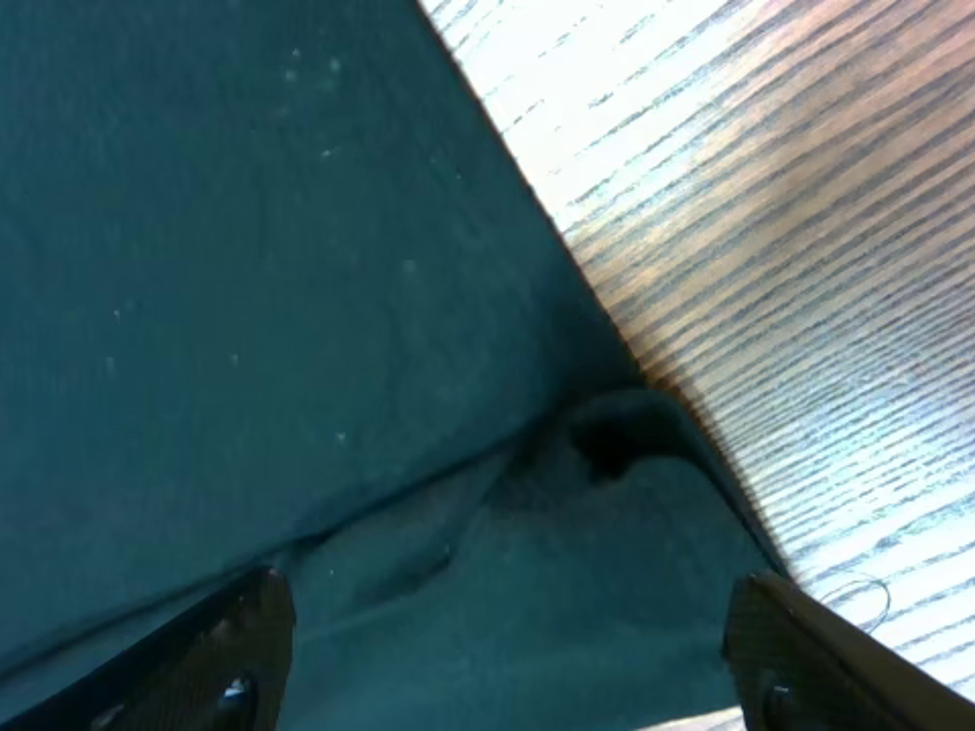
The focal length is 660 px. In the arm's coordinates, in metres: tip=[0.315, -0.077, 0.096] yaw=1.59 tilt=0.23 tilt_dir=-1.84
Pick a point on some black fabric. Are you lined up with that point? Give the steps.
Black fabric: pixel (232, 303)
Where the gripper would land: (589, 359)
Error right in the image ≈ -0.116 m
Error up in the image ≈ 0.008 m
Image right, in the arm's axes = (cos(yaw), sin(yaw)) = (cos(1.59), sin(1.59)) = (-0.019, 1.000)
Image up, in the arm's axes = (-sin(yaw), cos(yaw)) = (-1.000, -0.019)
Move = error right × image right + error up × image up = -0.116 × (-0.019, 1.000) + 0.008 × (-1.000, -0.019) = (-0.006, -0.116) m
Goal = tip + move = (0.315, -0.077) + (-0.006, -0.116) = (0.309, -0.193) m
Distance to move = √((-0.006)² + (-0.116)²) = 0.116 m
Lined up (within 0.02 m)? 0.116 ≥ 0.02, so no
